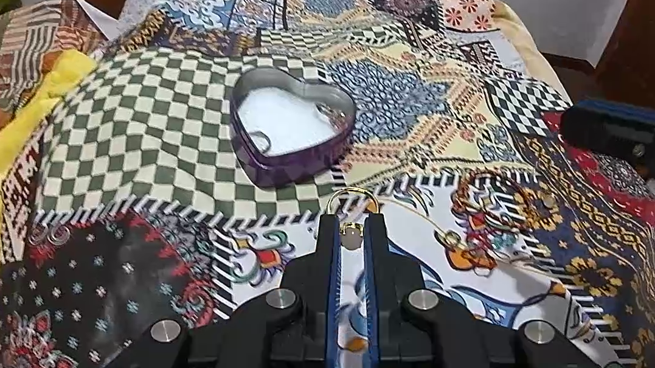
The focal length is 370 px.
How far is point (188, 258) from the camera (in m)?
0.19
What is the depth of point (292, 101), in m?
0.31
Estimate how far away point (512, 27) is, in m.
0.73
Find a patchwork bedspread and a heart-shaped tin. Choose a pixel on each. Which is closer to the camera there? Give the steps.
Patchwork bedspread: at (135, 219), depth ≈ 19.9 cm
Heart-shaped tin: at (267, 170), depth ≈ 25.4 cm
Compare the depths: 19.9 < 25.4
Answer: patchwork bedspread
